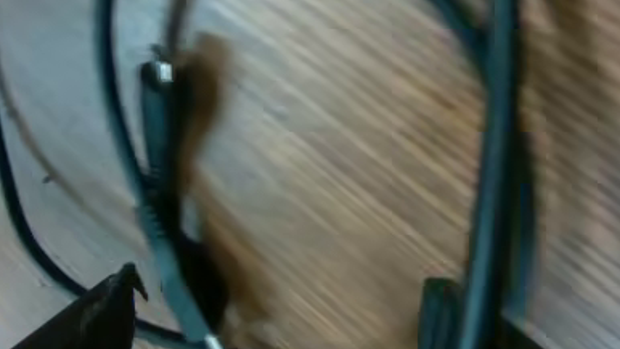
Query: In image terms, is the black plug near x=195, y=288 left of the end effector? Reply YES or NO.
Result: YES.
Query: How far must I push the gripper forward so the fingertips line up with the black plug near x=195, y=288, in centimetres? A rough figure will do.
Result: About 5 centimetres.
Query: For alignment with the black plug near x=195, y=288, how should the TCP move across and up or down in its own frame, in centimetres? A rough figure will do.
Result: 3 centimetres left, then 4 centimetres down.
